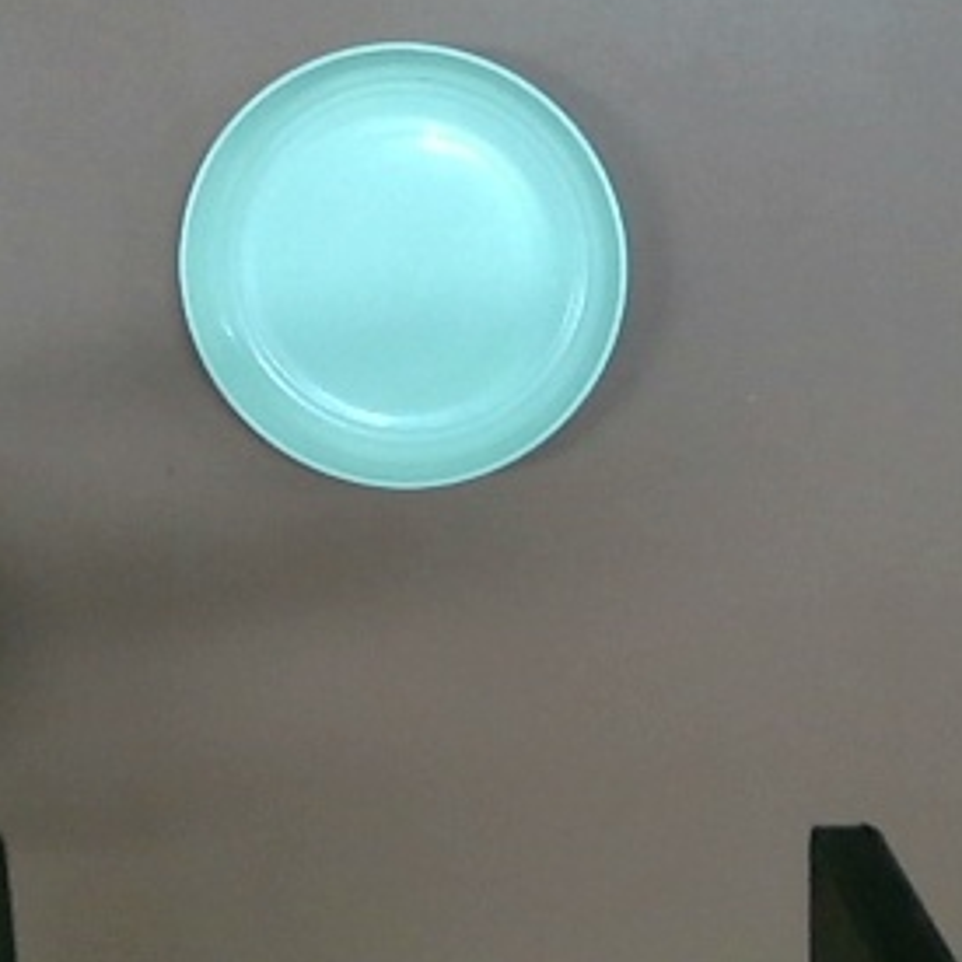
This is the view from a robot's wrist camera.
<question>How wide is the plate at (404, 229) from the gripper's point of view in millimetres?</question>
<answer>200 mm</answer>
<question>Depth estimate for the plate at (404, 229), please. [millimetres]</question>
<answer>613 mm</answer>
